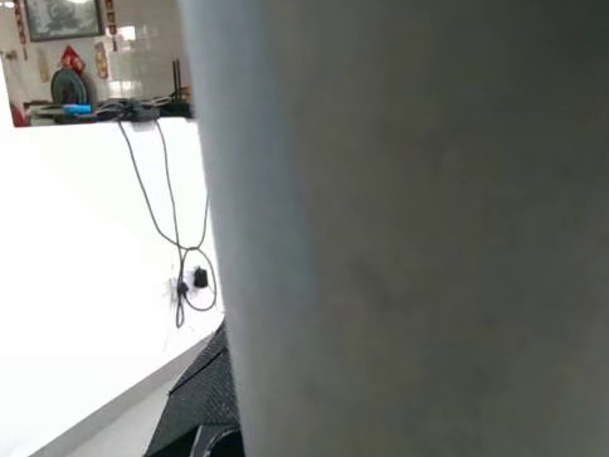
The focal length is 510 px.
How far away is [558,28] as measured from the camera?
1.81 inches

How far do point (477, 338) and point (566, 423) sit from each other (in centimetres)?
1.5

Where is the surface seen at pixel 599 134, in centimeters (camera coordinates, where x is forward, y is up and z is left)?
(4.8, 0.9, -2.9)

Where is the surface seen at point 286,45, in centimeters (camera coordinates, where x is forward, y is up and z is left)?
(5.1, 1.8, 0.2)

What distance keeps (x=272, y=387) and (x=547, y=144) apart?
4.1 cm

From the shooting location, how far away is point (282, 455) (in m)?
0.064

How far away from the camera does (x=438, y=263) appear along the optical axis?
0.051 meters

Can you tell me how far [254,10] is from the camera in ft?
0.168

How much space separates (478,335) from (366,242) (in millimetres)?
15

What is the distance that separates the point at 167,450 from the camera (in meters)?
0.071

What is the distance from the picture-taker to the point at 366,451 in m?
0.058

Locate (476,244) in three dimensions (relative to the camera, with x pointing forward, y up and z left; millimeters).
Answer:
(50, -2, -17)

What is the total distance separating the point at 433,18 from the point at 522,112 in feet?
0.041

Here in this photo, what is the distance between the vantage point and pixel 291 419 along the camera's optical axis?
6.1cm

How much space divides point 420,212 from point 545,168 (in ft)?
0.043

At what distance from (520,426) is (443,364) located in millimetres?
12

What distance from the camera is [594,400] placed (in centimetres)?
5.3

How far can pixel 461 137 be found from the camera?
4.9 cm
